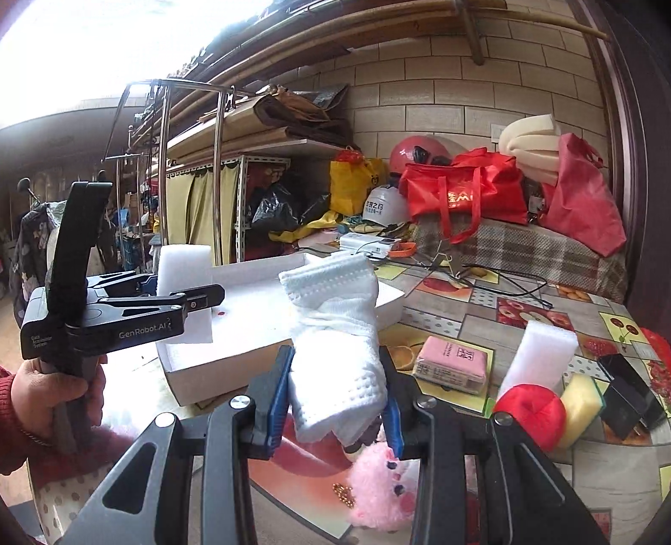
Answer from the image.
What's the camera's distance to the white foam strip at (540,358)? Answer in centimeters. Digits only.

16

Depth order question: does the pink packet at (453,364) come after the folded white towel at (336,341) going away from the camera? (yes/no)

yes

How far into the scene is the foam block at (182,268), counting from the camera? Answer in centimeters. Digits only.

20

Compute the depth of the point at (190,313) in camera coordinates. Answer in centimeters. Digits only.

20

Which object, the pink plush toy at (378,489) or the red ball at (532,415), has more distance to the camera?

red ball

If you measured straight from the pink plush toy at (378,489) to the foam block at (182,268) with a ruler, what would you get? Answer in centimeters. Digits only.

22

